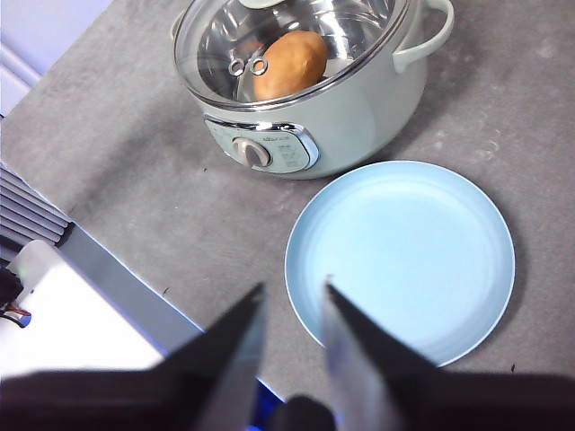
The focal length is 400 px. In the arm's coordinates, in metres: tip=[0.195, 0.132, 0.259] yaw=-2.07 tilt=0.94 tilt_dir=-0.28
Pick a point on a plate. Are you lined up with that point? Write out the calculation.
Plate: at (408, 237)
Where the gripper would land, going straight down: (378, 393)
Gap right in the picture ≈ 0.043 m
Gap up in the picture ≈ 0.134 m
Picture right, in the arm's axes = (cos(yaw), sin(yaw)) = (cos(-2.07), sin(-2.07)) = (-0.479, -0.878)
Picture up, in the arm's axes = (-sin(yaw), cos(yaw)) = (0.878, -0.479)
Move = gap right × picture right + gap up × picture up = 0.043 × (-0.479, -0.878) + 0.134 × (0.878, -0.479) = (0.097, -0.102) m
New position = tip + move = (0.195, 0.132) + (0.097, -0.102) = (0.292, 0.030) m
Distance to move = √(0.097² + (-0.102)²) = 0.141 m
Lined up (within 0.02 m)? 0.141 ≥ 0.02, so no
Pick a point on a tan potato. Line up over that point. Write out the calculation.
Tan potato: at (296, 57)
Where the gripper would land, going straight down: (378, 393)
Gap right in the picture ≈ -0.038 m
Gap up in the picture ≈ 0.293 m
Picture right, in the arm's axes = (cos(yaw), sin(yaw)) = (cos(-2.07), sin(-2.07)) = (-0.479, -0.878)
Picture up, in the arm's axes = (-sin(yaw), cos(yaw)) = (0.878, -0.479)
Move = gap right × picture right + gap up × picture up = -0.038 × (-0.479, -0.878) + 0.293 × (0.878, -0.479) = (0.275, -0.107) m
New position = tip + move = (0.195, 0.132) + (0.275, -0.107) = (0.470, 0.025) m
Distance to move = √(0.275² + (-0.107)²) = 0.295 m
Lined up before moving (within 0.02 m)? 0.295 ≥ 0.02, so no
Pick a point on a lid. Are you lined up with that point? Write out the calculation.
Lid: at (225, 36)
Where the gripper would land, going straight down: (378, 393)
Gap right in the picture ≈ -0.123 m
Gap up in the picture ≈ 0.362 m
Picture right, in the arm's axes = (cos(yaw), sin(yaw)) = (cos(-2.07), sin(-2.07)) = (-0.479, -0.878)
Picture up, in the arm's axes = (-sin(yaw), cos(yaw)) = (0.878, -0.479)
Move = gap right × picture right + gap up × picture up = -0.123 × (-0.479, -0.878) + 0.362 × (0.878, -0.479) = (0.377, -0.065) m
New position = tip + move = (0.195, 0.132) + (0.377, -0.065) = (0.572, 0.067) m
Distance to move = √(0.377² + (-0.065)²) = 0.383 m
Lined up (within 0.02 m)? 0.383 ≥ 0.02, so no
